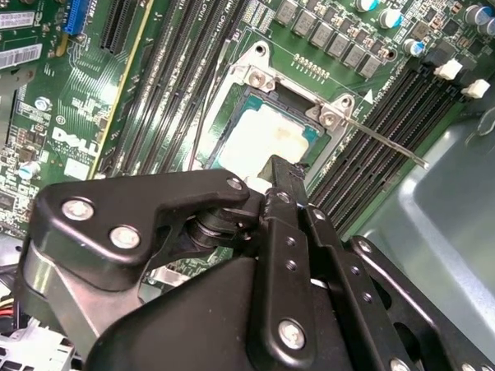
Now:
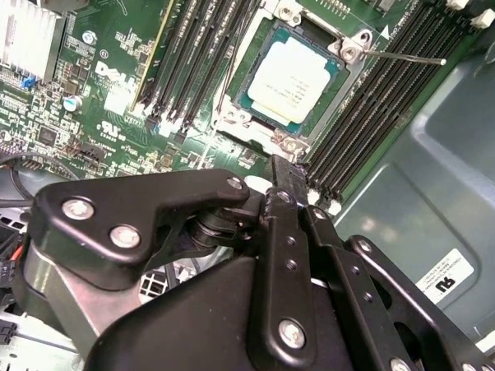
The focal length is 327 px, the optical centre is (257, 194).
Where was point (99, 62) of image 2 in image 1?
[55, 128]
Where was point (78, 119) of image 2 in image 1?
[37, 184]
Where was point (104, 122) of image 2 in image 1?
hidden
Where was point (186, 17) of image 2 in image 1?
[148, 83]
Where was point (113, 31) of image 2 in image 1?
[68, 97]
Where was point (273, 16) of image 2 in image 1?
[243, 83]
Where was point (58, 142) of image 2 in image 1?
[17, 207]
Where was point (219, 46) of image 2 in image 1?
[186, 112]
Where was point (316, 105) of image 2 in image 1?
hidden
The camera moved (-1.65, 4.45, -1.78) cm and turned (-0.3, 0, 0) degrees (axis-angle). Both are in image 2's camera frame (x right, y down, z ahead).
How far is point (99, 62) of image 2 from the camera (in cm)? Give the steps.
Match in image 1: (55, 128)
Lens distortion: small
With the camera's turn undone = (55, 128) rotated by (0.3, 0, 0) degrees = (55, 126)
Shift in y = 126 - 62 = 64 px
Pixels from centre = 126 - 194 = -68 px
Depth = (focal length * move down - pixels from centre * move ahead) / shift = (327 * 4.45 - (-68) * (-1.78)) / 64 = (1455.15 - 121.04) / 64 = 1334.11 / 64 = 20.8 cm
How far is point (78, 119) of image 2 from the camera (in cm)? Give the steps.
Match in image 1: (37, 184)
Lens distortion: small
With the camera's turn undone = (37, 184) rotated by (0.3, 0, 0) degrees = (37, 182)
Shift in y = 182 - 119 = 63 px
Pixels from centre = 182 - 194 = -12 px
Depth = (focal length * move down - pixels from centre * move ahead) / shift = (327 * 4.45 - (-12) * (-1.78)) / 63 = (1455.15 - 21.36) / 63 = 1433.79 / 63 = 22.8 cm
